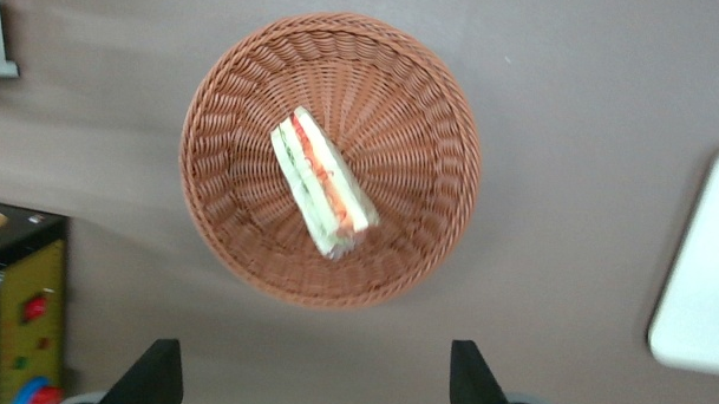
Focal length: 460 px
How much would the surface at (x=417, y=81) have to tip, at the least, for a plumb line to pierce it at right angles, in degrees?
approximately 63 deg
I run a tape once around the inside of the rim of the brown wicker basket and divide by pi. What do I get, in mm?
approximately 273 mm
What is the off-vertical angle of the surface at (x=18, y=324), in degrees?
approximately 2 deg
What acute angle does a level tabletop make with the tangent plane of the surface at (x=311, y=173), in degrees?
approximately 48 deg
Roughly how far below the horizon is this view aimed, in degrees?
approximately 75 deg
